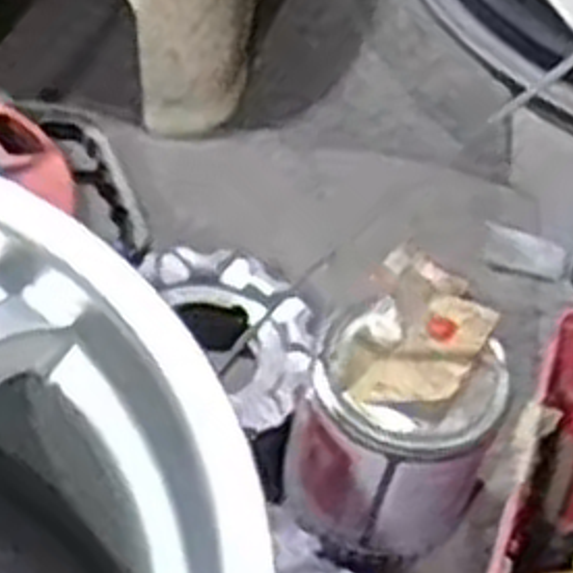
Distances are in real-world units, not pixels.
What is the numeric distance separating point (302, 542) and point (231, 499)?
244 mm

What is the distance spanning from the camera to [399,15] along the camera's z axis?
3.588 feet

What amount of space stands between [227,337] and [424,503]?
6.46 inches

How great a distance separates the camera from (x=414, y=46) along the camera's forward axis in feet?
3.54

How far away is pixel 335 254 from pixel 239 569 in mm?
407

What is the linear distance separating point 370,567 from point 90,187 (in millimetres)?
301

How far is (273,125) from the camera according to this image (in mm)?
1024

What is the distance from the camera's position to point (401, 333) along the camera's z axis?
775mm

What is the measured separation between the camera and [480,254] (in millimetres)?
983

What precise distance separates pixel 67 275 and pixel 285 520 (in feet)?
0.81

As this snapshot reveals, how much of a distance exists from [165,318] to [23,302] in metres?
0.08

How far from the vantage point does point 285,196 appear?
97.7 cm

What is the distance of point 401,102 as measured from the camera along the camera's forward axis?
1.04 metres

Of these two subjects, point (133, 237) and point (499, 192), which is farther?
point (499, 192)

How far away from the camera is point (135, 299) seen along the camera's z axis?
2.123ft

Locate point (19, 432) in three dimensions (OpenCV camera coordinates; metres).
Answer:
(-0.139, 0.077, 0.760)

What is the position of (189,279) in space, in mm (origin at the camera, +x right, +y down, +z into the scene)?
(-58, -4, 887)

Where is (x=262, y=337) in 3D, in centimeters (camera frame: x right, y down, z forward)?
(-1.5, 3.0, 88.1)

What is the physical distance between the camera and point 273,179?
0.99 m
